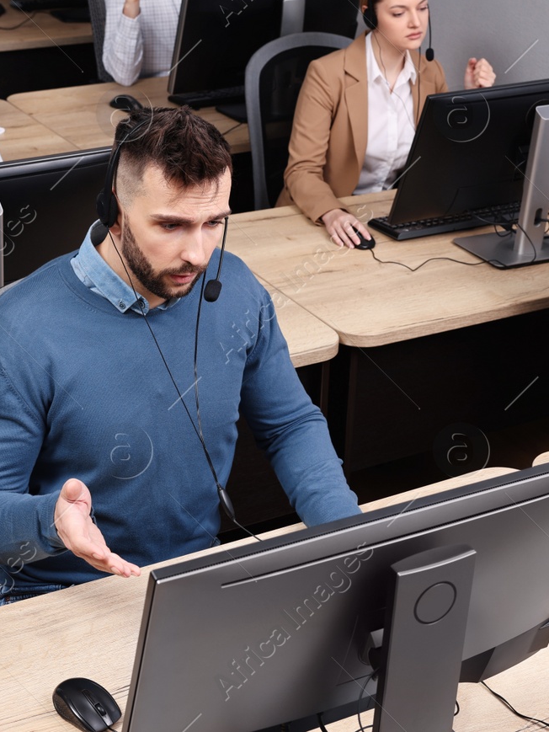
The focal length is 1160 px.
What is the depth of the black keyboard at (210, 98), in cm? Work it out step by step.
Edge pixels: (170, 101), (244, 92)
Physical size ≈ 22.8 cm
Size in the image = √((244 − 170)² + (101 − 92)²) = 75 px
Distance from the camera = focal length × physical size / size in the image = 1160 × 22.8 / 75 = 352.6 cm
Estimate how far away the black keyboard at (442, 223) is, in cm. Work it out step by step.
Edge pixels: (369, 226), (519, 210)
Physical size ≈ 36.3 cm
Size in the image = √((519 − 369)² + (226 − 210)²) = 151 px
Distance from the camera = focal length × physical size / size in the image = 1160 × 36.3 / 151 = 278.9 cm
